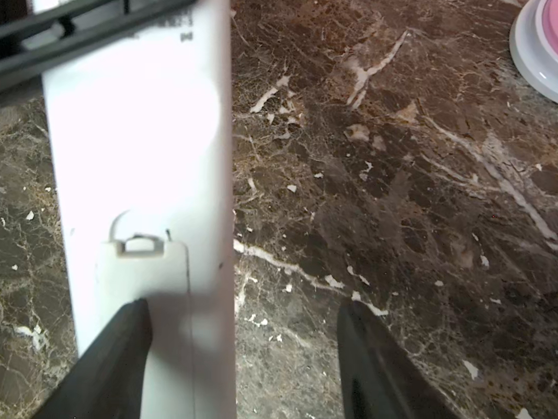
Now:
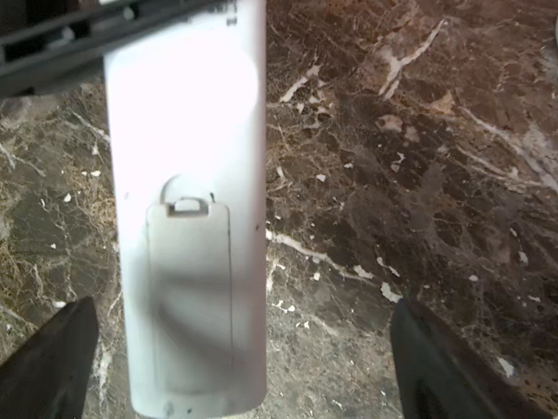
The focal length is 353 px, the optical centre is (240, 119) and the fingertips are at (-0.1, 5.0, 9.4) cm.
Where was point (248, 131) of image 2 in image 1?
[209, 161]
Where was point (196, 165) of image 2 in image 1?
[150, 201]
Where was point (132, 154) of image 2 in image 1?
[77, 188]
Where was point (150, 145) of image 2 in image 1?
[99, 178]
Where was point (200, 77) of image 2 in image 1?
[156, 102]
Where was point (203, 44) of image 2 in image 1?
[156, 61]
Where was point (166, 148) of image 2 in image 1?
[117, 181]
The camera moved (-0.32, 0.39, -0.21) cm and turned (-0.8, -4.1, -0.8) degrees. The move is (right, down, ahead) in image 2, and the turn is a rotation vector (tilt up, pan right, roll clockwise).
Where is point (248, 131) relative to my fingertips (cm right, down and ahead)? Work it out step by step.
Match in image 1: (209, 161)
Lens distortion: small, but non-square pixels can throw off triangulation
Depth ≈ 10.3 cm
Right of the camera = (x − centre x) × depth ÷ focal length = (248 − 240) × 10.3 ÷ 353 = 0.2 cm
Down from the camera = (y − centre y) × depth ÷ focal length = (131 − 119) × 10.3 ÷ 353 = 0.4 cm
Offset = (right, down, depth) − fingertips = (0.2, 0.4, 10.3) − (-0.1, 5.0, 9.4) = (0.3, -4.6, 0.9) cm
If I closed now, would that point be between the fingertips? no
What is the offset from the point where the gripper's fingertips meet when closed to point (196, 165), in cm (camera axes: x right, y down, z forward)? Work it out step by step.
Match in image 1: (150, 201)
Lens distortion: small, but non-square pixels can throw off triangulation
Depth ≈ 10.4 cm
Right of the camera = (x − centre x) × depth ÷ focal length = (196 − 240) × 10.4 ÷ 353 = -1.3 cm
Down from the camera = (y − centre y) × depth ÷ focal length = (165 − 119) × 10.4 ÷ 353 = 1.4 cm
Offset = (right, down, depth) − fingertips = (-1.3, 1.4, 10.4) − (-0.1, 5.0, 9.4) = (-1.2, -3.6, 1.0) cm
If I closed now, would that point be between the fingertips? no
